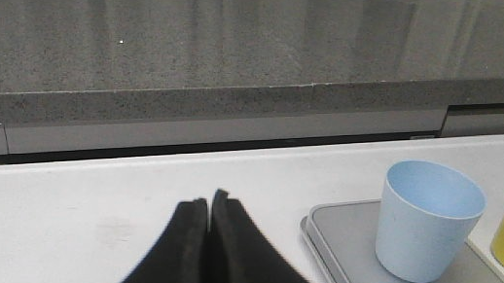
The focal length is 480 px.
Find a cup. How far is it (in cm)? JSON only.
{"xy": [426, 241], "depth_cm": 36.6}
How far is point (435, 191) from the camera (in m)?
0.403
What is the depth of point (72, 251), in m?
0.459
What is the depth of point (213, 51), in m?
0.673
